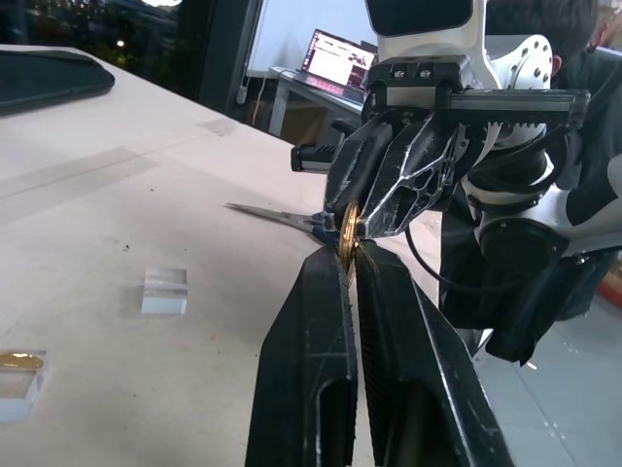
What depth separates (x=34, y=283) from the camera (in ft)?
0.804

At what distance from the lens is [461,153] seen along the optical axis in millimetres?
171

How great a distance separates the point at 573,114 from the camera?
127 mm

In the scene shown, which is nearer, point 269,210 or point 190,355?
point 190,355

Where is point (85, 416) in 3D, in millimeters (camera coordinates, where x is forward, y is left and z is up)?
(189, 115, -91)

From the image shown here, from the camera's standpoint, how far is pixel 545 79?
0.238 meters

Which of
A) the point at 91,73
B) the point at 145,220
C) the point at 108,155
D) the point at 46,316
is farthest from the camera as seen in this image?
the point at 91,73

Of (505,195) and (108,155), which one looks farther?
(108,155)

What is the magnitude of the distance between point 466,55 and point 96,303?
255 mm

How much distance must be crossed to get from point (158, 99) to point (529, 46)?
1.902ft

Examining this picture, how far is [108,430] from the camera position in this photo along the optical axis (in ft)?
0.616

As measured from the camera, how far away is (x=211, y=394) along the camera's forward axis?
223 millimetres

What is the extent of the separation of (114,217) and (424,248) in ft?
1.137

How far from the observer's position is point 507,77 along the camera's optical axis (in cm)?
19.9

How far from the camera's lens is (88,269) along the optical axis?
272 mm

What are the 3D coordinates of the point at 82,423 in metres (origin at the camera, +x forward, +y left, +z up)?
(0.186, 0.114, -0.093)

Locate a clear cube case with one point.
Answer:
[163,291]

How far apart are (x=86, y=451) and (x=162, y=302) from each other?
0.328ft

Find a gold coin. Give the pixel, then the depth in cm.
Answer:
(346, 233), 9.6 cm
